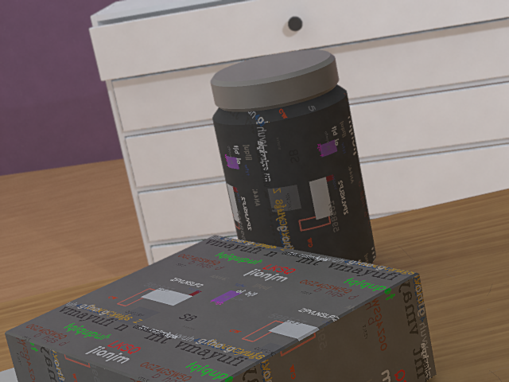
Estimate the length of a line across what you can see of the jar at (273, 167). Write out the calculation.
Physical size ≈ 6.6 cm
Endpoints: (224, 176), (357, 152)
Apparent size = sqrt((357 - 224)^2 + (176 - 152)^2) = 135 px
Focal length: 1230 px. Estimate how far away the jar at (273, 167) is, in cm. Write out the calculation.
Depth = focal length * physical size / apparent size = 1230 * 6.6 / 135 = 60.1 cm
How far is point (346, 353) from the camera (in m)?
0.461
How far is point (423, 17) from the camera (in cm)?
220.4
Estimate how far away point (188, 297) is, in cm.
50.7
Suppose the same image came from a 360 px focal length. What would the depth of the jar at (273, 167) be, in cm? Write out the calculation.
Depth = focal length * physical size / apparent size = 360 * 6.6 / 135 = 17.6 cm
